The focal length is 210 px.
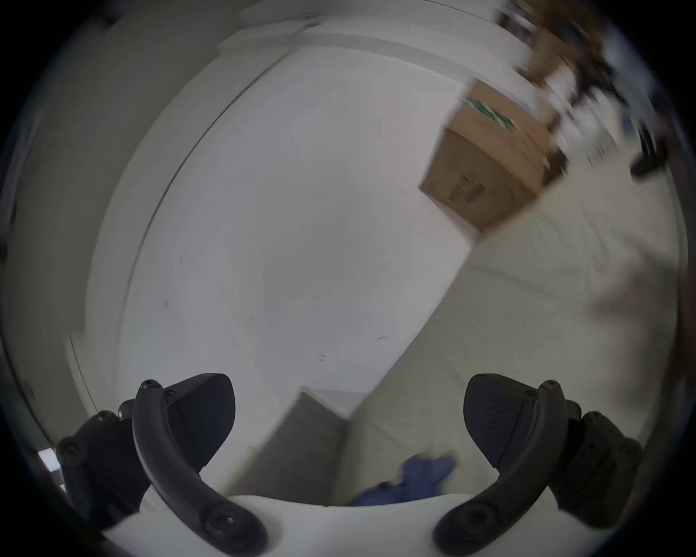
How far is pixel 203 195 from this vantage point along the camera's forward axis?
4.578ft

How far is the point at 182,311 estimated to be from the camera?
1.377 m

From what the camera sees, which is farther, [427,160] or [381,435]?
[427,160]

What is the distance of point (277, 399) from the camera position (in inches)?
50.25

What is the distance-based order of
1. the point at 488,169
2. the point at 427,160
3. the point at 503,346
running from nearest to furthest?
the point at 503,346, the point at 488,169, the point at 427,160

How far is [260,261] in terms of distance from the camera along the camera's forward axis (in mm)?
1318

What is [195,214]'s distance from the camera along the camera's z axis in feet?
4.582

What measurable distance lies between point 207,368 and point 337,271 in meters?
1.339

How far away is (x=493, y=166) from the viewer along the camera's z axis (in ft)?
2.042

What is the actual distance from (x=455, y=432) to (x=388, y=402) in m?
0.513

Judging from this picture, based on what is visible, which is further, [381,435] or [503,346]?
[381,435]

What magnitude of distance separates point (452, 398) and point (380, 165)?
1.368 metres

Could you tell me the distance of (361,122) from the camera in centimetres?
127.9

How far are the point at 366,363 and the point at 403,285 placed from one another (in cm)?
54.2

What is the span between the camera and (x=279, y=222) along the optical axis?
1.314m

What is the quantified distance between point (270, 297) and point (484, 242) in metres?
1.388

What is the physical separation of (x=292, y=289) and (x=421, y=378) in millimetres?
914

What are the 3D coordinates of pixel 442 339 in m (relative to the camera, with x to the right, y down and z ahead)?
(0.421, 0.270, 0.841)

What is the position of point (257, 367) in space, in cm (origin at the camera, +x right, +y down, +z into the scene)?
(-64.5, 63.0, 129.7)

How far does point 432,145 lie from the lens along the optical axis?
48.30 inches

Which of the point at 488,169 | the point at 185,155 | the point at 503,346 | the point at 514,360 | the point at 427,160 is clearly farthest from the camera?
the point at 185,155

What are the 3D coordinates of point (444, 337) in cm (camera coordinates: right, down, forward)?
(42.9, 25.7, 83.7)

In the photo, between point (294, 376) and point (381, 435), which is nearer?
point (381, 435)
